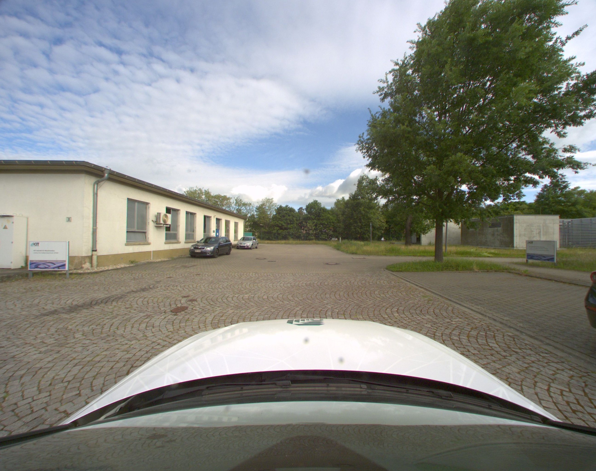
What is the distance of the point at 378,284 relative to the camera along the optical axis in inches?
272

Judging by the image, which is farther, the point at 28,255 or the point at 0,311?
the point at 28,255

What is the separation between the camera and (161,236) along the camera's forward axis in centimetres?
1388

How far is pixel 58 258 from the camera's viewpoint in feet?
25.1

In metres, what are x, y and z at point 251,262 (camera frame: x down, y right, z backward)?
(1.71, -3.10, -13.75)

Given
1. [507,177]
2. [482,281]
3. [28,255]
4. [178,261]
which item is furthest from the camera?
[178,261]

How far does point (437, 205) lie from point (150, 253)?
1509 centimetres

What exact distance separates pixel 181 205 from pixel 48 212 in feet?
23.5

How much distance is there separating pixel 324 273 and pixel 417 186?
6378 mm

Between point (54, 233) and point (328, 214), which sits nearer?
point (54, 233)

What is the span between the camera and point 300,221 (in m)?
61.9

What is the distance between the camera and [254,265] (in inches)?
485

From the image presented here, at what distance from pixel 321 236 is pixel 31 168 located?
51671mm

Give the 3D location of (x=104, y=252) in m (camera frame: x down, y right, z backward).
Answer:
(0.81, -8.83, -9.99)

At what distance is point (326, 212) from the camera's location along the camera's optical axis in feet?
196

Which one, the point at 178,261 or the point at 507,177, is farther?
the point at 178,261

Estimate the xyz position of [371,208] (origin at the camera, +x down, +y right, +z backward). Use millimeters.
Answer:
(-4877, 13137, -42513)

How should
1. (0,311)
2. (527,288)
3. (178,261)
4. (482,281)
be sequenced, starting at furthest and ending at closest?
(178,261), (482,281), (527,288), (0,311)

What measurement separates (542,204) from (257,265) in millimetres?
58274

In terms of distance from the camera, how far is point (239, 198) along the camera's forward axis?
6021cm

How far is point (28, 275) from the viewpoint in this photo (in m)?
7.75

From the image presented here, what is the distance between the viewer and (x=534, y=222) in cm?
2501

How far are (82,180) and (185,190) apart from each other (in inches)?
2080
